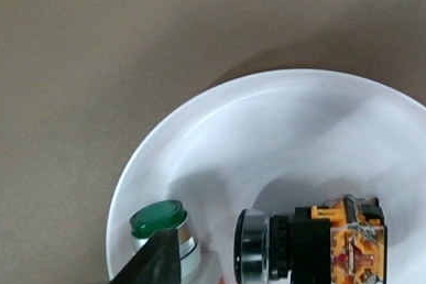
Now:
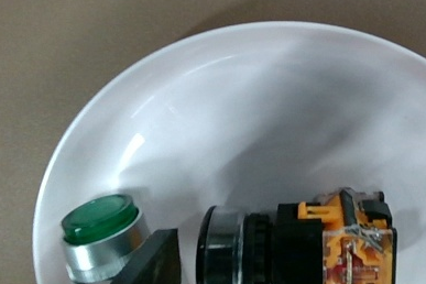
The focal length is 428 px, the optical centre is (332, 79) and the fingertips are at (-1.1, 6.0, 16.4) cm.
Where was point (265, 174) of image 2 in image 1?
[285, 183]
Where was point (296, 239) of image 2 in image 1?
[310, 234]
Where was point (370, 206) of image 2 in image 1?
[367, 209]
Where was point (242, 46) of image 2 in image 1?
[266, 86]
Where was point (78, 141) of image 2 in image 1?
[141, 160]
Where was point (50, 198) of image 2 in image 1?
[120, 203]
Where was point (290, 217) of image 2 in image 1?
[304, 217]
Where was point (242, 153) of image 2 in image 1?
[266, 167]
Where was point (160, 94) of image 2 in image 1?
[201, 123]
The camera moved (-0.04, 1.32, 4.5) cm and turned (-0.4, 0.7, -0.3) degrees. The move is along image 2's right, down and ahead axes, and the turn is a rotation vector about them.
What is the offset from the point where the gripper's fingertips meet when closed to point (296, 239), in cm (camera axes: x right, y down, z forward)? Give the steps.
In image 1: (310, 234)
Lens distortion: small
Corrected for the turn = (310, 234) rotated by (0.4, -0.7, 0.3) degrees = (304, 231)
Parallax in x = 304 − 296 = 8 px, too small to triangulate
Estimated depth ≈ 14.7 cm
Right of the camera = (x − centre x) × depth / focal length = (296 − 332) × 14.7 / 428 = -1.2 cm
Down from the camera = (y − centre y) × depth / focal length = (239 − 79) × 14.7 / 428 = 5.5 cm
From the fingertips = (right, down, depth) − fingertips = (-1.2, 5.5, 14.7) − (-1.1, 6.0, 16.4) = (-0.1, -0.5, -1.7) cm
Between the fingers? yes
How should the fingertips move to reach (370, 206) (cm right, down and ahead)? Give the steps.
In image 1: (367, 209)
Lens distortion: small
Corrected for the turn = (367, 209) rotated by (0.4, -0.7, 0.3) degrees = (361, 206)
Parallax in x = 361 − 370 = -9 px, too small to triangulate
Estimated depth ≈ 15.9 cm
Right of the camera = (x − centre x) × depth / focal length = (370 − 332) × 15.9 / 428 = 1.4 cm
Down from the camera = (y − centre y) × depth / focal length = (206 − 79) × 15.9 / 428 = 4.7 cm
From the fingertips = (right, down, depth) − fingertips = (1.4, 4.7, 15.9) − (-1.1, 6.0, 16.4) = (2.5, -1.3, -0.5) cm
Between the fingers? maybe
